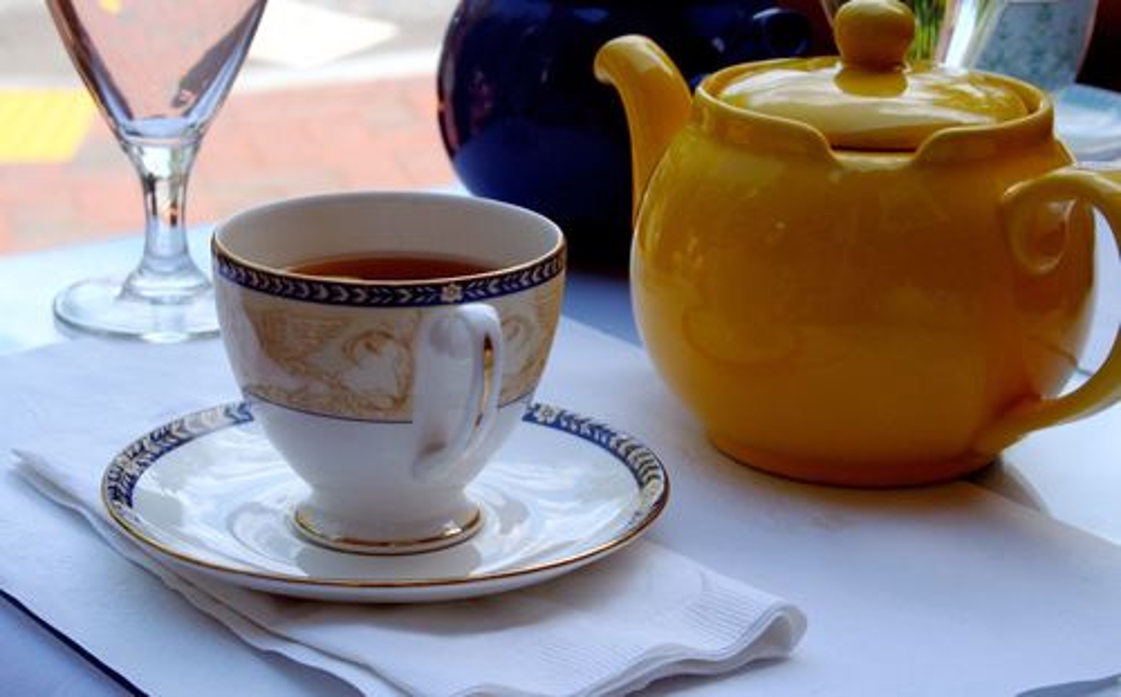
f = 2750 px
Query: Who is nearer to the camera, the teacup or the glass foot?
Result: The teacup.
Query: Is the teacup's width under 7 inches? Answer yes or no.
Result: Yes.
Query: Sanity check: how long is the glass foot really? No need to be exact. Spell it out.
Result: Two inches.
